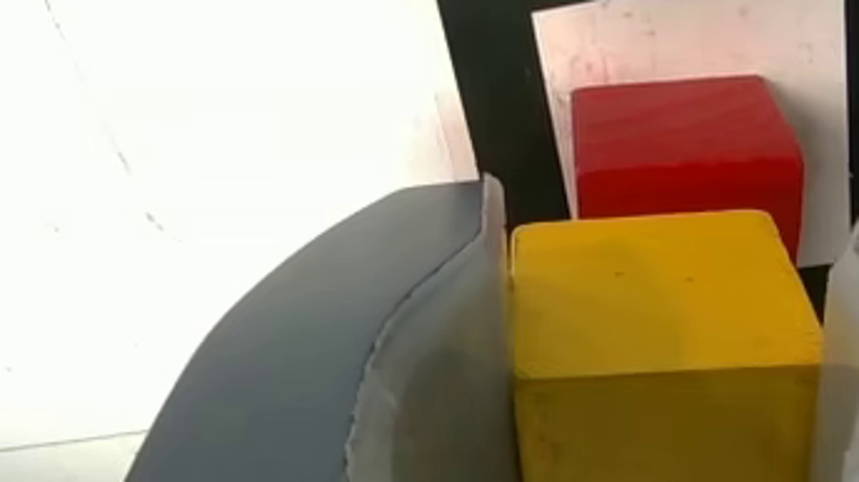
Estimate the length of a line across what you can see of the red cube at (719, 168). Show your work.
Physical size ≈ 3.9 cm
Edges: (575, 168), (802, 168)
Apparent size = 802 − 575 = 227 px
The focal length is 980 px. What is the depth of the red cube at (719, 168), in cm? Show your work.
Distance = focal length × physical size / apparent size = 980 × 3.9 / 227 = 16.8 cm
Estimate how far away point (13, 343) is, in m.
0.247
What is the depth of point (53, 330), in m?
0.245
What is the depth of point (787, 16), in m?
0.194
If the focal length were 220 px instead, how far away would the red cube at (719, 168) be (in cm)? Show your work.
Distance = focal length × physical size / apparent size = 220 × 3.9 / 227 = 3.8 cm
